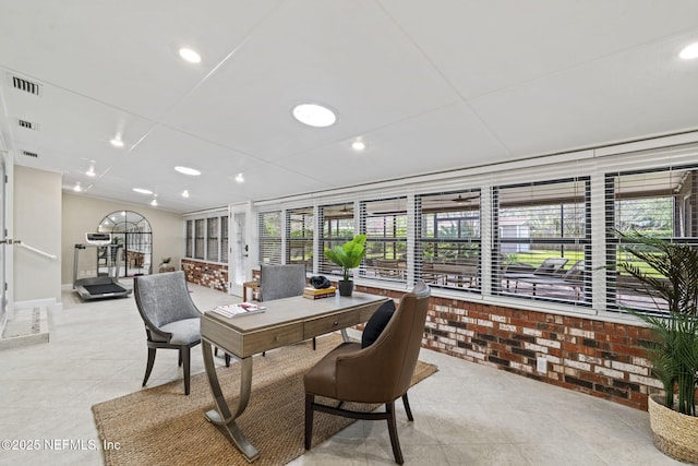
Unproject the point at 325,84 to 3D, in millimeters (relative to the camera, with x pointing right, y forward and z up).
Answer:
(-153, 1938, 969)

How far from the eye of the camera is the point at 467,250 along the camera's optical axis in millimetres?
3369

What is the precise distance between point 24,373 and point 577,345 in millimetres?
5146

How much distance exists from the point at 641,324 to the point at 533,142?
1672 millimetres

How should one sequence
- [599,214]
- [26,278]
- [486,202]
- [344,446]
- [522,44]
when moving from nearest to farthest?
[522,44], [344,446], [599,214], [486,202], [26,278]

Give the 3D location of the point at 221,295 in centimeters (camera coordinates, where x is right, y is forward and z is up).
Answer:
(-295, 690, -145)

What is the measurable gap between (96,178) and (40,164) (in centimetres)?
79

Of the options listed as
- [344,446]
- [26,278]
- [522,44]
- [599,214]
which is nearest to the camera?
[522,44]

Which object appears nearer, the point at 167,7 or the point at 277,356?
the point at 167,7

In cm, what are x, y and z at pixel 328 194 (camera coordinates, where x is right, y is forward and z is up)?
(-33, 480, 62)

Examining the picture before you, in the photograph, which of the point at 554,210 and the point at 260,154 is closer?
the point at 554,210

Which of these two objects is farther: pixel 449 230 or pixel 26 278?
pixel 26 278

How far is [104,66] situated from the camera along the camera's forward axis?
2.00 metres

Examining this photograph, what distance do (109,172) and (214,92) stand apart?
422 centimetres

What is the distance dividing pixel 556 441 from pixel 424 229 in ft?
7.62

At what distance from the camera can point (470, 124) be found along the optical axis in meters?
2.28

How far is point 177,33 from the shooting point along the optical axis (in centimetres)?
162

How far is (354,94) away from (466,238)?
2.12m

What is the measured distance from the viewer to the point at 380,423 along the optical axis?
7.09 feet

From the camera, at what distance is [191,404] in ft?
7.71

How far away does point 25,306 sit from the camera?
4.96 metres

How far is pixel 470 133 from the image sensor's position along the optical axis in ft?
7.97

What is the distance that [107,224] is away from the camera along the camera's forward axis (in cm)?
812
